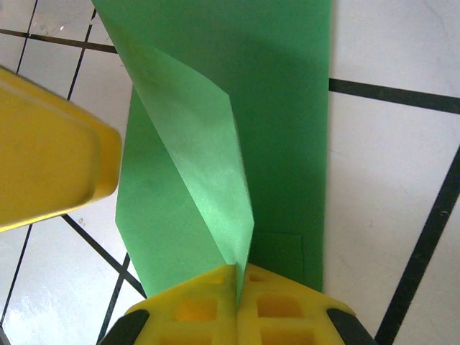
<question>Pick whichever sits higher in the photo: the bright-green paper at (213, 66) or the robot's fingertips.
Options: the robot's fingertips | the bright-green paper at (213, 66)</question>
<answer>the bright-green paper at (213, 66)</answer>
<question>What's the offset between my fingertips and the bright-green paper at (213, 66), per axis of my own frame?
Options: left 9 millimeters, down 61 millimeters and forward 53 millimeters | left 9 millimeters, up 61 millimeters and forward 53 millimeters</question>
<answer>left 9 millimeters, up 61 millimeters and forward 53 millimeters</answer>
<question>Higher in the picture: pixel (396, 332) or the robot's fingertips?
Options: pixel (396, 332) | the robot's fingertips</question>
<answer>the robot's fingertips</answer>
